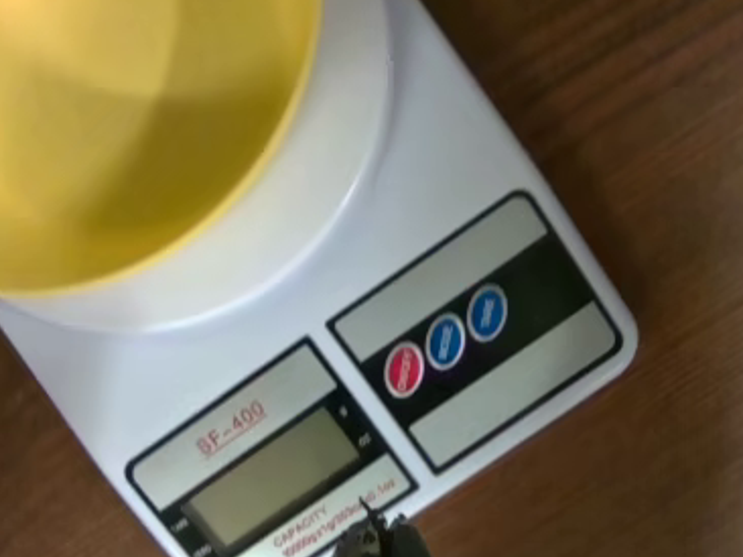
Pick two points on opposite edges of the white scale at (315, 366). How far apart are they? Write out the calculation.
Real size ≈ 15.1 cm
Edge pixels: (82, 440), (513, 138)
Apparent size = √((513 − 82)² + (440 − 138)²) = 526 px
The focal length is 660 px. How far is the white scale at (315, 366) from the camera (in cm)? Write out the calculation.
Depth = focal length × real size ÷ apparent size = 660 × 15.1 ÷ 526 = 18.9 cm
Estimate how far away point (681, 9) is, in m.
0.201
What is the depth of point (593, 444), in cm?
20.7
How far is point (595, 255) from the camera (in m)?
0.205
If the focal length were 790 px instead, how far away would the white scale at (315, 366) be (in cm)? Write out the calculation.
Depth = focal length × real size ÷ apparent size = 790 × 15.1 ÷ 526 = 22.7 cm
